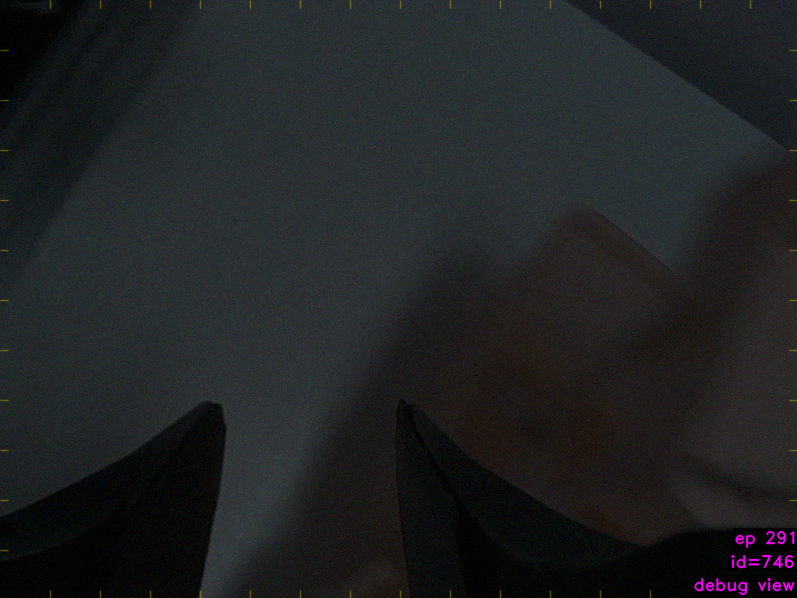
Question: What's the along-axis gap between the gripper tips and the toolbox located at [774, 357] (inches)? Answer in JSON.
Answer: {"estimate_in": 3.1}

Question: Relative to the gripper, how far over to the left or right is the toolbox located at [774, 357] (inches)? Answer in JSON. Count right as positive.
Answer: {"right_in": 7.3}

